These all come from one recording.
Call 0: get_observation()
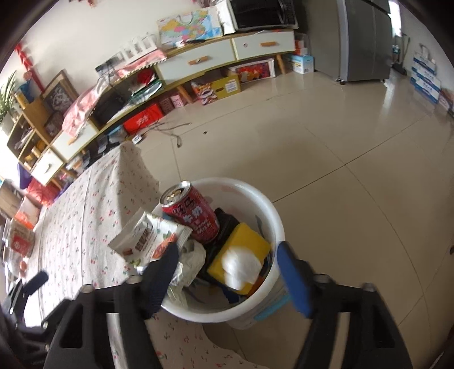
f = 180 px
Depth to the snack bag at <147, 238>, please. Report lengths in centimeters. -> 20.8
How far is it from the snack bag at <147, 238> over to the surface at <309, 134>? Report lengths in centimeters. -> 72.0
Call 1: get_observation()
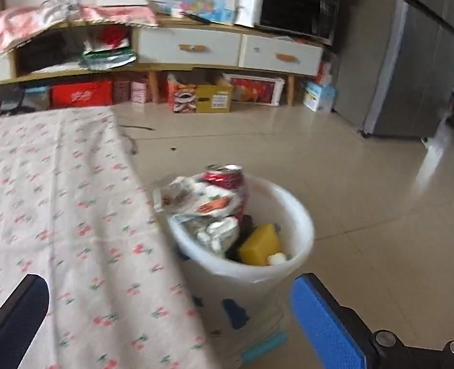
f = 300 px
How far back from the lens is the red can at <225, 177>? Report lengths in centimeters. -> 38.0
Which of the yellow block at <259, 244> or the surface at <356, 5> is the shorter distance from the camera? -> yellow block at <259, 244>
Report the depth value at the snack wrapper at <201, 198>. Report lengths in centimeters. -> 36.1
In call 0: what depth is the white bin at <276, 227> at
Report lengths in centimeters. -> 18.7
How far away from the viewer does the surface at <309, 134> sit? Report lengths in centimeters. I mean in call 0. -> 65.9
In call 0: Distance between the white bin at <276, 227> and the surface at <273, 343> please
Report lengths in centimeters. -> 37.6
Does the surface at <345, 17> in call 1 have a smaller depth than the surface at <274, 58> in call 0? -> No
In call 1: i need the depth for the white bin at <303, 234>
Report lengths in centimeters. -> 37.6
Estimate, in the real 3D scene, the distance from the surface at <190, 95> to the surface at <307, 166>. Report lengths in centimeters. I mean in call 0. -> 89.6
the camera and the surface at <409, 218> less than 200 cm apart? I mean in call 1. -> Yes
